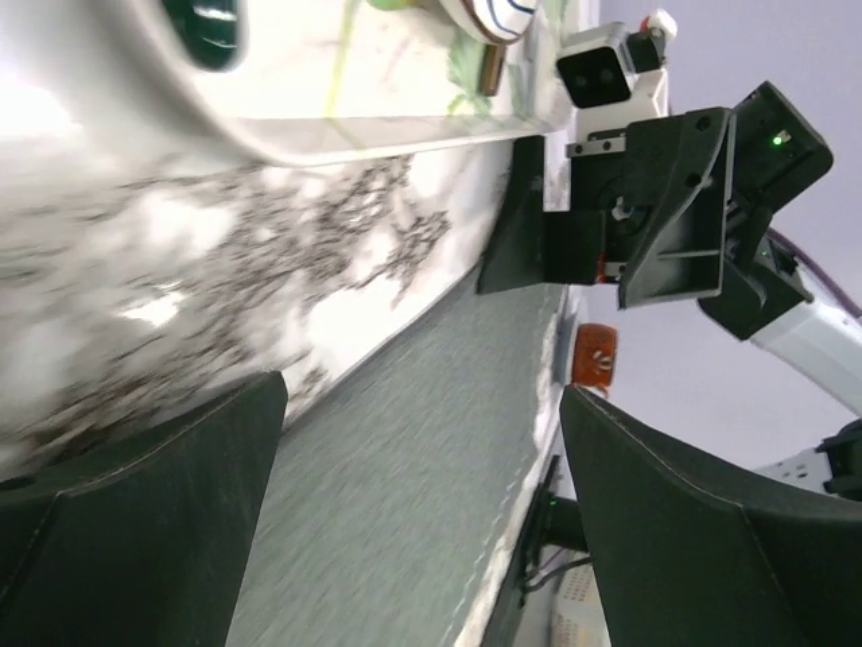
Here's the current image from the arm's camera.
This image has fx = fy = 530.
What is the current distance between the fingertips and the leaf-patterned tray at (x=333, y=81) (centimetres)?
About 9.5 centimetres.
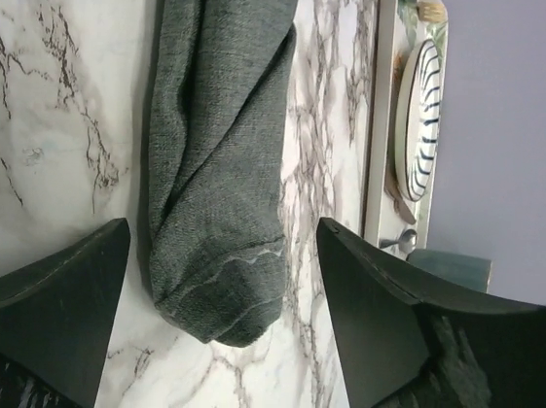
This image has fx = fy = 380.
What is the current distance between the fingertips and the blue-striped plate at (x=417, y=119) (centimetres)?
About 44.6 centimetres.
